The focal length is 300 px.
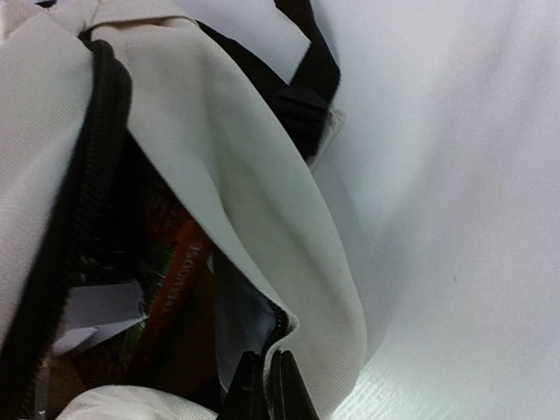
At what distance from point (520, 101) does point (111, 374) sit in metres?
0.259

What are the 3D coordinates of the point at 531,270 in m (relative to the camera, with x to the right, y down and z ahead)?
(0.117, 0.027, 0.100)

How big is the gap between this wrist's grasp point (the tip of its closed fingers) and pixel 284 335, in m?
0.010

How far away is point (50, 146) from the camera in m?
0.080

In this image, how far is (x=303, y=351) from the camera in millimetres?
118

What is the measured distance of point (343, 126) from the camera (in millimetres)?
158

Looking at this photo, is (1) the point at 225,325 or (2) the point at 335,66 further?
(2) the point at 335,66

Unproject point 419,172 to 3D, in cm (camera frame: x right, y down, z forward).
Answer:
(7.1, -1.8, 13.5)

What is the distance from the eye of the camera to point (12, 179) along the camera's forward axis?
73mm

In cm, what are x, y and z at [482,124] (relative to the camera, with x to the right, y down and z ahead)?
(10.3, -4.2, 12.1)

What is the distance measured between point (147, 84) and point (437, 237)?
0.143 metres

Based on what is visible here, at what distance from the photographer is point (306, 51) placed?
168 mm

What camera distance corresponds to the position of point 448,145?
129 mm

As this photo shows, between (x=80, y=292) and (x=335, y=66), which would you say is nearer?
(x=80, y=292)

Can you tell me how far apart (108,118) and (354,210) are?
4.64 inches

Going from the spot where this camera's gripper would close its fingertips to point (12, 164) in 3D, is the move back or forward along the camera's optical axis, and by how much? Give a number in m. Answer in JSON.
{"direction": "back", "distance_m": 0.021}

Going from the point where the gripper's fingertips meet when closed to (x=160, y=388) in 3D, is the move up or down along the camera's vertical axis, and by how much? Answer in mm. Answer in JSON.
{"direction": "down", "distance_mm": 47}

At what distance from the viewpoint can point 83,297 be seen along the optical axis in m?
0.109

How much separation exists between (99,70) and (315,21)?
0.140m

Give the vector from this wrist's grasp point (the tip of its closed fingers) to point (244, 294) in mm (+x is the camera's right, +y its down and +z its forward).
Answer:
(-14, -16, 28)

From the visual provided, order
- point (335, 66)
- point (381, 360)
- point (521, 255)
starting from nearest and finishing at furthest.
point (521, 255)
point (381, 360)
point (335, 66)

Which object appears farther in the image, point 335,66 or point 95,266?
point 335,66

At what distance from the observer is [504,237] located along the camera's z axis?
11.0cm

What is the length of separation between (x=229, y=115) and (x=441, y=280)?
121 millimetres

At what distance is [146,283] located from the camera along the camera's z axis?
5.22 inches

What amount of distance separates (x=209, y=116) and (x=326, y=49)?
91mm

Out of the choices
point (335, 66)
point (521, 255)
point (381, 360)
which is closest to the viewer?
point (521, 255)
